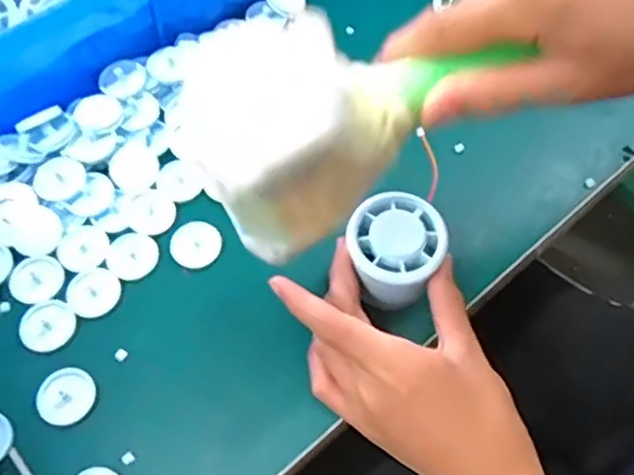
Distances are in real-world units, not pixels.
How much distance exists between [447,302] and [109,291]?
8.10 inches

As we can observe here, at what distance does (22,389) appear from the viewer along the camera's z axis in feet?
1.246

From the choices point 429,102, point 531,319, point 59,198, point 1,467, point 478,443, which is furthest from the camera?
point 531,319

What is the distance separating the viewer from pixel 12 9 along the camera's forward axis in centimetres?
43.3

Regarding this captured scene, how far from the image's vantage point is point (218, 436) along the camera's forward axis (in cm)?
37.4

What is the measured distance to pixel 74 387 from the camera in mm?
379

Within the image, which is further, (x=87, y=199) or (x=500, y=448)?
(x=87, y=199)

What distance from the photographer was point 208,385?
388mm

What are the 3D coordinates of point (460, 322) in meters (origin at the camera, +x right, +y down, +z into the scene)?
(0.080, 0.048, 0.359)

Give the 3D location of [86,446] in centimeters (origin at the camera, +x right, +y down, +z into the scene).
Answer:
(-12.9, 11.6, 36.8)

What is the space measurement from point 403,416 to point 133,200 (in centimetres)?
22.5

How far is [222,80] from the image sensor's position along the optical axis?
0.467m

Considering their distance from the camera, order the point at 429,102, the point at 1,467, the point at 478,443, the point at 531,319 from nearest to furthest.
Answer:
1. the point at 429,102
2. the point at 478,443
3. the point at 1,467
4. the point at 531,319

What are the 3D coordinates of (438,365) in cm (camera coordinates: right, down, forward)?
(6.3, 6.6, 33.2)

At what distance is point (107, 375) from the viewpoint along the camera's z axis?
385 mm

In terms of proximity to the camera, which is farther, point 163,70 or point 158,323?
point 163,70

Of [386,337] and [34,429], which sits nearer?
[386,337]

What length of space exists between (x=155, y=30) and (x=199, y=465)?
0.296m

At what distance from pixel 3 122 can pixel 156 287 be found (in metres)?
0.148

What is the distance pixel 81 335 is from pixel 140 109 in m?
0.157

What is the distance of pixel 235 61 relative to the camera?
0.477 meters

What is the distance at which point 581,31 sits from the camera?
0.240 metres

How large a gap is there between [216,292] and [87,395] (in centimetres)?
9.4
